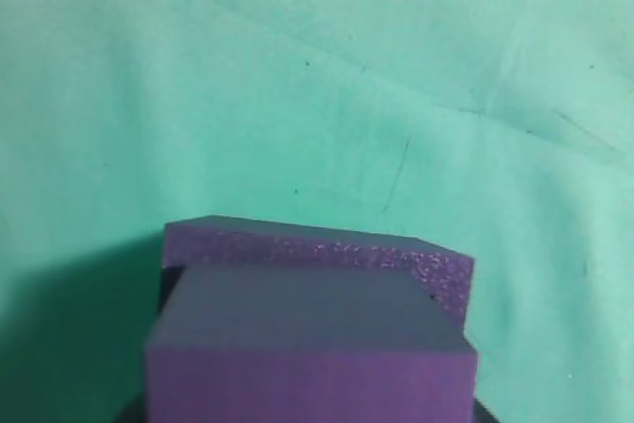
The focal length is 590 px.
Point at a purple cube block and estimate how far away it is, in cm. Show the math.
Position in the image: (301, 382)
Opposite edges: (148, 414), (471, 409)
Apparent span = √((471 − 148)² + (414 − 409)²) = 323 px
Physical span ≈ 5.3 cm
Depth = focal length × physical span / apparent span = 590 × 5.3 / 323 = 9.7 cm
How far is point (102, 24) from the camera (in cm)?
22.7
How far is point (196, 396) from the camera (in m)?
0.094
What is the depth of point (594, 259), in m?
0.237
